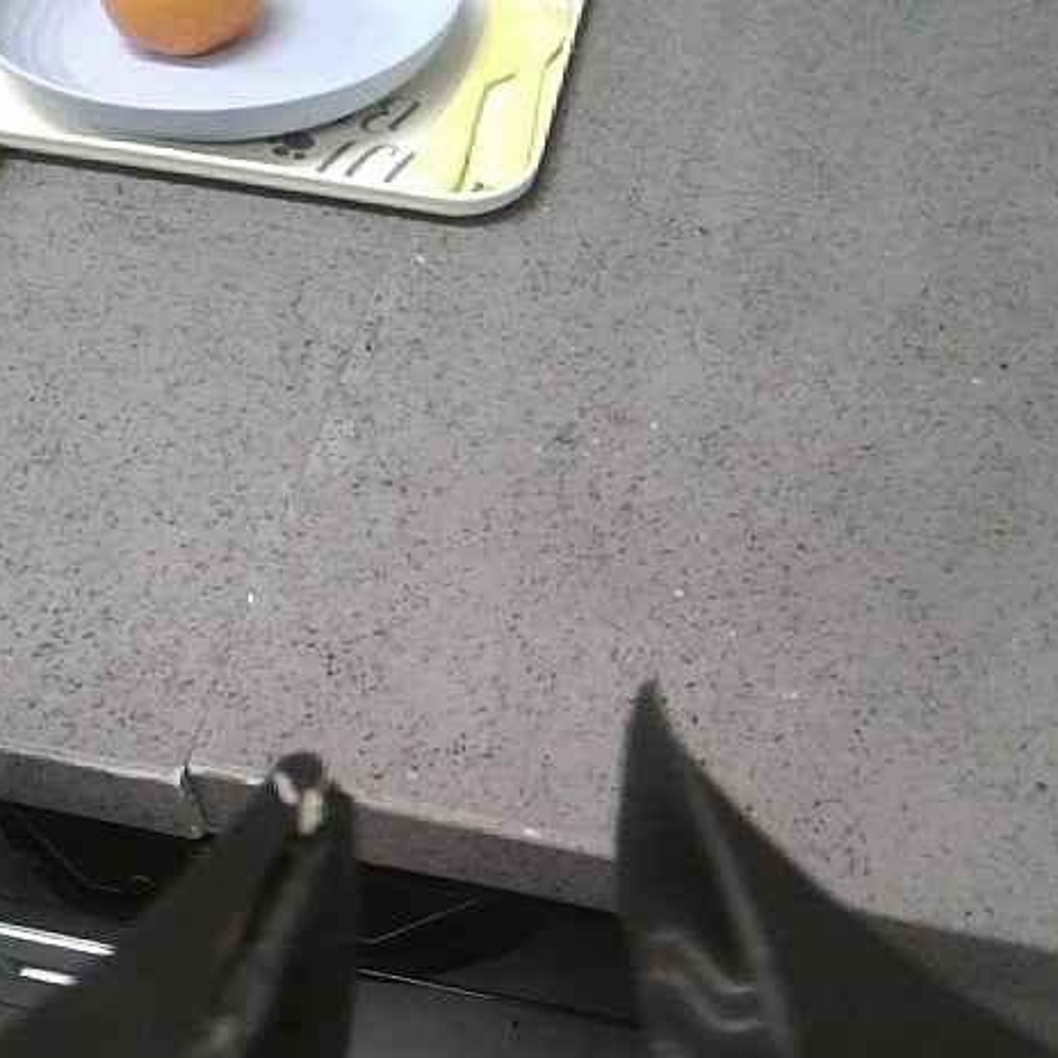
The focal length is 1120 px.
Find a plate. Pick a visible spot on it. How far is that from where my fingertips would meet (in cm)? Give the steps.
Where the fingertips would meet: at (486, 828), depth ≈ 11.7 cm
Plate: at (315, 58), depth ≈ 53.3 cm
Forward = object depth - fingertip depth = 53.3 - 11.7 = 41.6 cm
Right of the fingertips ≈ -7.0 cm
Down from the fingertips ≈ -25.0 cm
Distance = √(forward² + right² + down²) = √(41.6² + (-7.0)² + (-25.0)²) = 49.0 cm
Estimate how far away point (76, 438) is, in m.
0.383
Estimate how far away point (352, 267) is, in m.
0.441
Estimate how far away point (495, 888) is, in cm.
31.7
